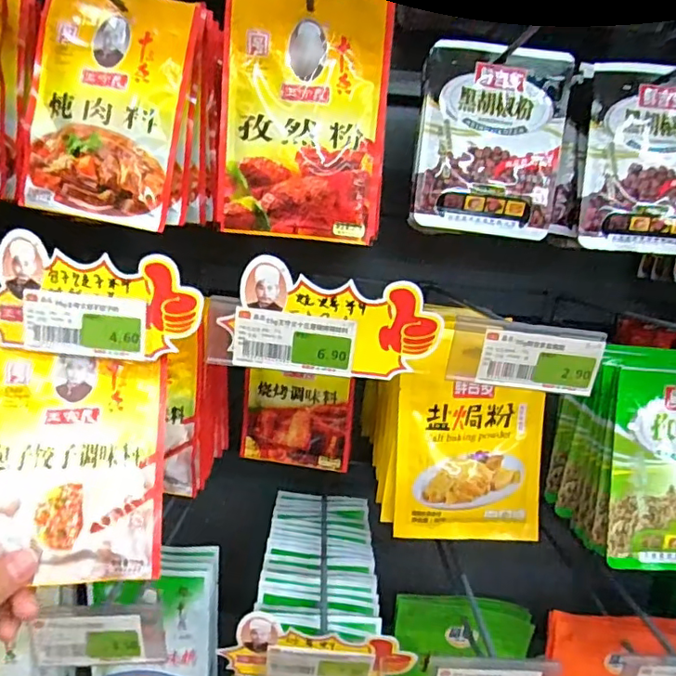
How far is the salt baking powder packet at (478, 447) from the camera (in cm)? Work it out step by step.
Endpoints: (469, 381), (469, 540)
Real size ≈ 13.8 cm
Apparent size = 540 - 381 = 159 px
Focal length ≈ 540 px
Depth = focal length * real size / apparent size = 540 * 13.8 / 159 = 46.9 cm
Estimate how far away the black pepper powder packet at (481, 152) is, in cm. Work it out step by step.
Endpoints: (502, 45), (477, 234)
Real size ≈ 16.6 cm
Apparent size = sqrt((502 - 477)^2 + (234 - 45)^2) = 191 px
Depth = focal length * real size / apparent size = 540 * 16.6 / 191 = 46.9 cm
